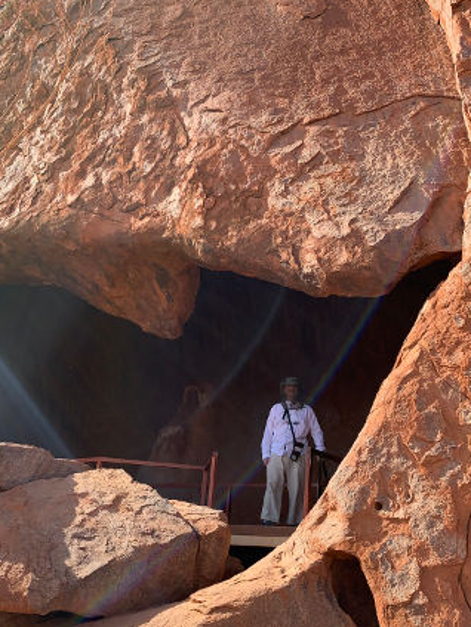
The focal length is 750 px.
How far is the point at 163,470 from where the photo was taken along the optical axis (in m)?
9.24

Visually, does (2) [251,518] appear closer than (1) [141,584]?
No

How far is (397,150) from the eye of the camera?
4845 millimetres

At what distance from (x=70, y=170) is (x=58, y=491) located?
2504 mm

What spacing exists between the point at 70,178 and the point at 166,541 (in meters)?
2.92

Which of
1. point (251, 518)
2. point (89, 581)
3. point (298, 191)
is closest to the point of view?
point (89, 581)

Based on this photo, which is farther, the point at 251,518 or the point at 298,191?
the point at 251,518

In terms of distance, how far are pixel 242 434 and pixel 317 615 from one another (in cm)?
506

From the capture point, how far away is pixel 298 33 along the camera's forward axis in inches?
221

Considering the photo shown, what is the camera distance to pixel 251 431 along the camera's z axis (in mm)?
8908

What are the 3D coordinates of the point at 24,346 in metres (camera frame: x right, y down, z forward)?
(-2.44, 0.39, 8.71)

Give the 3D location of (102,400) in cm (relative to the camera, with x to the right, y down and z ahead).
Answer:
(-164, 107, 929)

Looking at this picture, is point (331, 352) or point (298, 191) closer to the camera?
point (298, 191)

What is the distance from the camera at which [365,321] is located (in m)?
8.41

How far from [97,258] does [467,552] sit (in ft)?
11.4

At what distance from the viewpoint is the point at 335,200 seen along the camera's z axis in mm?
4806

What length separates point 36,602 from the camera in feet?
12.9

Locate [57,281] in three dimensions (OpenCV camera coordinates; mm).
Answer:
(-1533, -270, 6513)

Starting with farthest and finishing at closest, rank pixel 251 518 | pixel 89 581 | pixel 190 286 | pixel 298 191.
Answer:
pixel 251 518 → pixel 190 286 → pixel 298 191 → pixel 89 581

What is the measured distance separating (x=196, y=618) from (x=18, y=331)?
5477mm

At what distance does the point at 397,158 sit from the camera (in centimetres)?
480

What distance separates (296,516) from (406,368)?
3126 mm

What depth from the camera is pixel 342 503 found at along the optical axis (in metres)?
4.03
